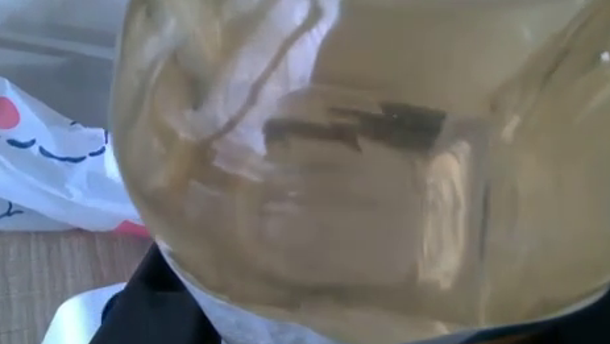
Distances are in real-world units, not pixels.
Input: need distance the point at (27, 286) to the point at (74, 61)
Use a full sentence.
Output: Going straight from the point at (27, 286) to the point at (74, 61) covers 6.4 in.
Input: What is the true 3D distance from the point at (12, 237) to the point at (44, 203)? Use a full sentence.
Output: Taking depth into account, the point at (12, 237) and the point at (44, 203) are 1.6 in apart.
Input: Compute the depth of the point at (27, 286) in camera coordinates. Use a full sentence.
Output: The depth of the point at (27, 286) is 7.8 in.
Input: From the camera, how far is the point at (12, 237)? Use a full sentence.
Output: The distance from the camera to the point at (12, 237) comes out to 8.2 in.
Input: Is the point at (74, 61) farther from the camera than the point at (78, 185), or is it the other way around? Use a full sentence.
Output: Of the point at (74, 61) and the point at (78, 185), the one farther from the camera is the point at (74, 61).
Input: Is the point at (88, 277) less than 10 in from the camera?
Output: Yes
